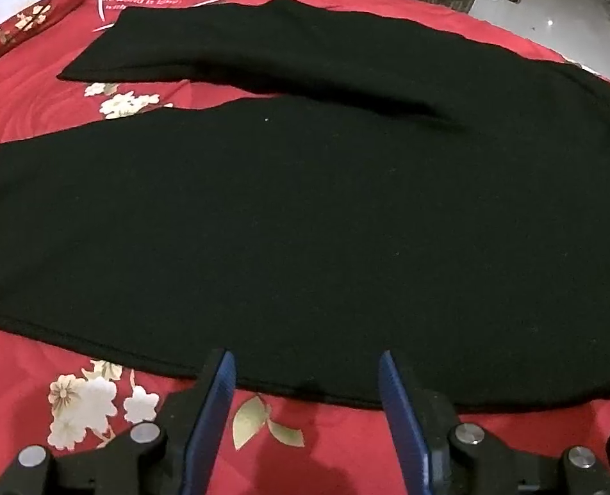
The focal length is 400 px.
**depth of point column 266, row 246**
20.4cm.

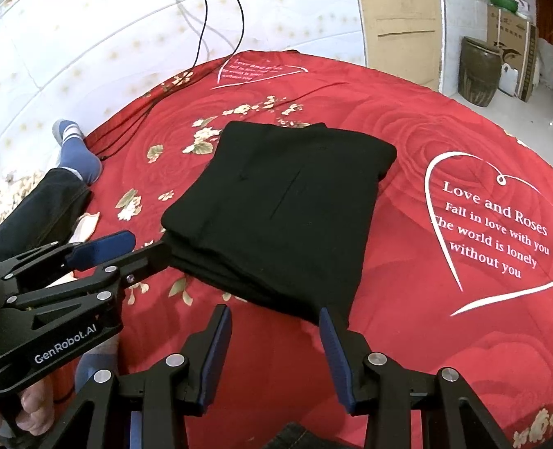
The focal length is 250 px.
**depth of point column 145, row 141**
42.7cm.

